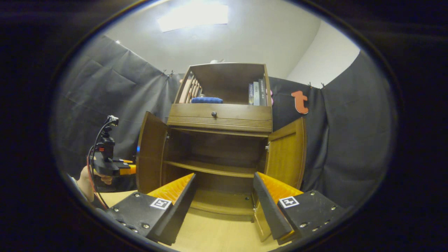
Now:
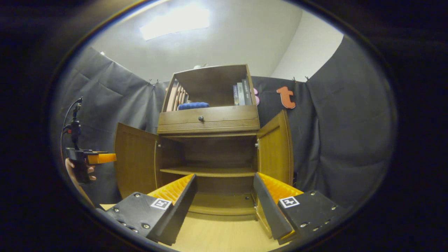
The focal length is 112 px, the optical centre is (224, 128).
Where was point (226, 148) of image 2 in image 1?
[234, 147]
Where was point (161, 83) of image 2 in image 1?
[176, 74]
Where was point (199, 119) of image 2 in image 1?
[212, 114]
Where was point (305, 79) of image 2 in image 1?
[320, 86]
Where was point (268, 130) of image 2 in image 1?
[282, 135]
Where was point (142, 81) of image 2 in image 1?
[156, 71]
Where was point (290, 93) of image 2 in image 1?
[305, 98]
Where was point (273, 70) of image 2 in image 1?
[289, 73]
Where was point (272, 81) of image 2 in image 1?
[288, 84]
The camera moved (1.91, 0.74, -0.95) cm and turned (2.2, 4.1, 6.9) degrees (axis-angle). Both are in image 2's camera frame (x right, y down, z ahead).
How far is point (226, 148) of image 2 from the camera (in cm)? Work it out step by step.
Same point in image 1: (234, 147)
Lens distortion: small
With the camera's turn undone = (234, 147) rotated by (-2.2, -4.1, -6.9) degrees = (228, 150)
Disparity in x = 228 - 226 = 2 px, too small to triangulate
Depth by eye: about 84.1 cm
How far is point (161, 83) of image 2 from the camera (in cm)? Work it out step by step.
Same point in image 1: (176, 74)
Lens distortion: too large to triangulate
Depth by eye: about 105.9 cm
